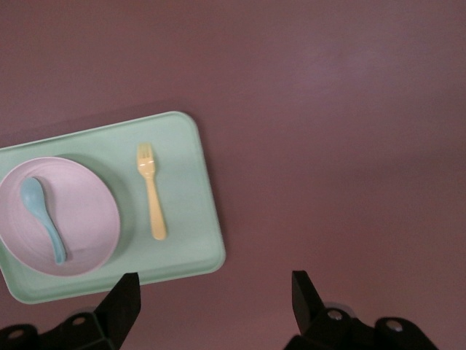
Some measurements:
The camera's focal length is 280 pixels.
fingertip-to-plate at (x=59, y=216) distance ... 15.6 in.
